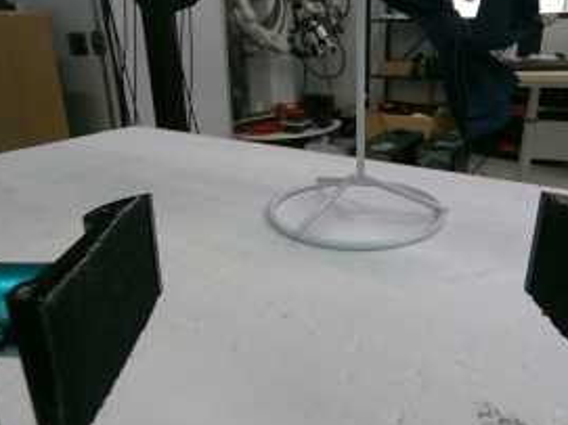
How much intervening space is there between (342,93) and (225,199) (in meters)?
3.143

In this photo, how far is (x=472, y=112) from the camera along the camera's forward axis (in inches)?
8.88

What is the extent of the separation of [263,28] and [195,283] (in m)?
2.706

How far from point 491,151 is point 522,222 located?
8.877ft

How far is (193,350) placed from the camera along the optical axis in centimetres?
21.2

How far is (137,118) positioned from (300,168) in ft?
4.472

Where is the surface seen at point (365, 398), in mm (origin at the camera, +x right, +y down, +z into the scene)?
(32, 73, 178)

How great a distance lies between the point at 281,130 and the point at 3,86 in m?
1.651

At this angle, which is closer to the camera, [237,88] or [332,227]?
[332,227]

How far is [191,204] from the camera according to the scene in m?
0.391

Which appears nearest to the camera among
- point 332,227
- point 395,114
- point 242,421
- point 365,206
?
point 242,421

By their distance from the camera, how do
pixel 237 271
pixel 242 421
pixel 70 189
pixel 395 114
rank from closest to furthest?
pixel 242 421 < pixel 237 271 < pixel 70 189 < pixel 395 114

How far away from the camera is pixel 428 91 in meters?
3.080

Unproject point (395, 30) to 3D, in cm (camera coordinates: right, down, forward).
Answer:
(78.5, -128.9, 316.0)

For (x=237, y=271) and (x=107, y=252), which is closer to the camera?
(x=107, y=252)

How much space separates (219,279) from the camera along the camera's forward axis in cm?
27.1

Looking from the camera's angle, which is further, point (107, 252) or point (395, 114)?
point (395, 114)

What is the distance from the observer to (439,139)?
6.104ft

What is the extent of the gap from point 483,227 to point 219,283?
190 mm

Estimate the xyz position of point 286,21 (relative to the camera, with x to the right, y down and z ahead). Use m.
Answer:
(0.014, -1.200, 2.830)

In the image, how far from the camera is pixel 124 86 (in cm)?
173.8

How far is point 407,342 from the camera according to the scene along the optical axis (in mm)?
208

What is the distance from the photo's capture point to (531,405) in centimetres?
17.0
